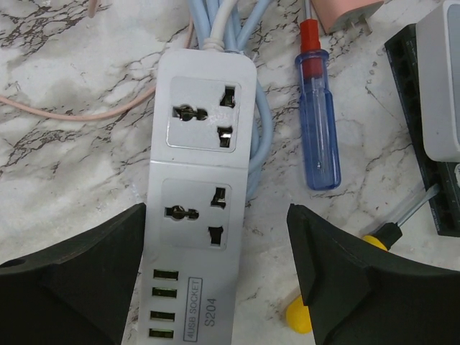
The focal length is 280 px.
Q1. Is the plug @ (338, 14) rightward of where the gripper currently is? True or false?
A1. True

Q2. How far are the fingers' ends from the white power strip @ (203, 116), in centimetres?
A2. The white power strip @ (203, 116) is 5.0 centimetres away.

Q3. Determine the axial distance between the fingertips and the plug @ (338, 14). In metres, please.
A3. About 0.132 metres, forward only.

